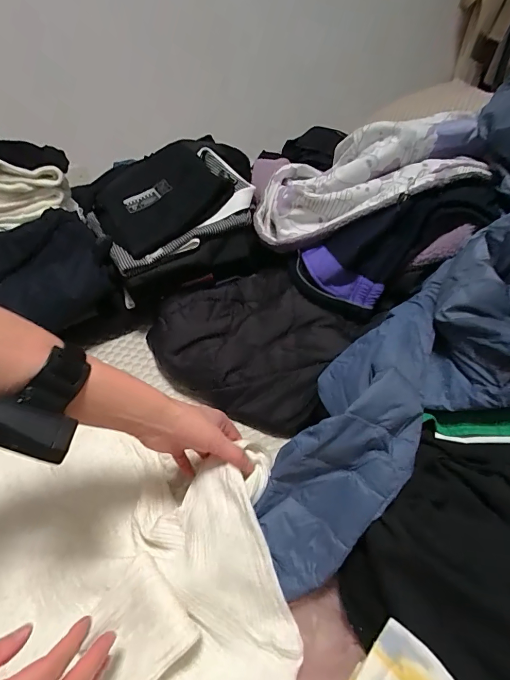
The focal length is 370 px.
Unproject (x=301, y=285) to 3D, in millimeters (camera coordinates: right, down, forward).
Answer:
(72, -85, 574)

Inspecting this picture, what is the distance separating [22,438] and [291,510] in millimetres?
251

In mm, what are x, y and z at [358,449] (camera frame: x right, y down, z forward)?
(97, 103, 349)

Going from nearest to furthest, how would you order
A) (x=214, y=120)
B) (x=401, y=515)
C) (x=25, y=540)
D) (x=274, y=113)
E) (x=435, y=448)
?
(x=401, y=515), (x=435, y=448), (x=25, y=540), (x=274, y=113), (x=214, y=120)

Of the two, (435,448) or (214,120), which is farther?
(214,120)

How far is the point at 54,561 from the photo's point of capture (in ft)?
1.368

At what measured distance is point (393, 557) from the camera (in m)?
0.322

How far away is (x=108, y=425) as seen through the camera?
0.361m

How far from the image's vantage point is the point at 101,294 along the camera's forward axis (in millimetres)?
649

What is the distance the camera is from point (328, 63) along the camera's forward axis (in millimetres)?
827

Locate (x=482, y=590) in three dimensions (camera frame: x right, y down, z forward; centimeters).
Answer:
(17.9, 19.7, 29.2)

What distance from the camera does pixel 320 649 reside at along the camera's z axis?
0.348 metres

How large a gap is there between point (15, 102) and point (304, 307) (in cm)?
59.7

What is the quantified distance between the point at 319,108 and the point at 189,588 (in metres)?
1.172

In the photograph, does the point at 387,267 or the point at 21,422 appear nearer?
the point at 21,422

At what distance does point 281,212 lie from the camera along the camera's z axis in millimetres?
612

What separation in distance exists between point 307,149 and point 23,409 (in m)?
1.004

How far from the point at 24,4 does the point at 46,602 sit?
686 millimetres

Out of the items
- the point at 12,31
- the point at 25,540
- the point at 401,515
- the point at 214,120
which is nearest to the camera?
the point at 401,515

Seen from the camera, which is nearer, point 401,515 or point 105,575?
point 401,515

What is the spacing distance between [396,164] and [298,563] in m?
0.563

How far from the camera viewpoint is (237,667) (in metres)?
0.344

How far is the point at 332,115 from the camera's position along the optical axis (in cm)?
110.7
